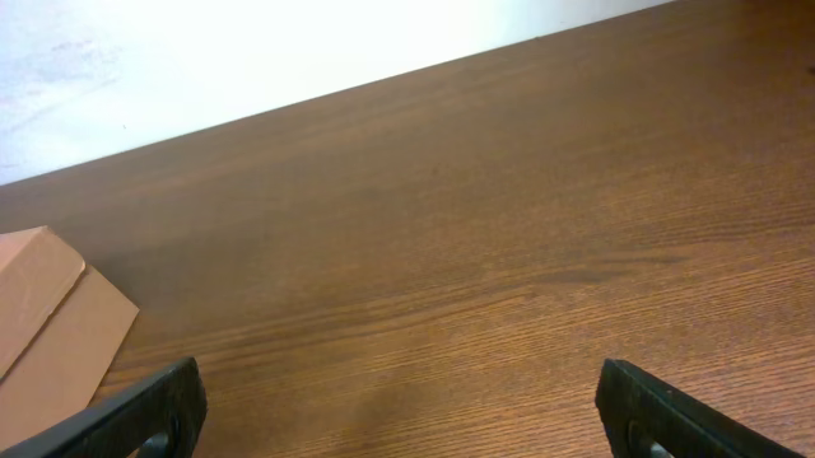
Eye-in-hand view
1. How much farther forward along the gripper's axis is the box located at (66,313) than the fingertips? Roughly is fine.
16 cm in the pointing direction.
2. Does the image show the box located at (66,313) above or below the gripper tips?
The box located at (66,313) appears above the gripper tips in the image.
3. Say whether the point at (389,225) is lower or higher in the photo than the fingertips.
The point at (389,225) is higher in the photo.
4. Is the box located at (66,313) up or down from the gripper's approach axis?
You'd move down.
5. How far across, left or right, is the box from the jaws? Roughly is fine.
Something like 23 cm to the left.
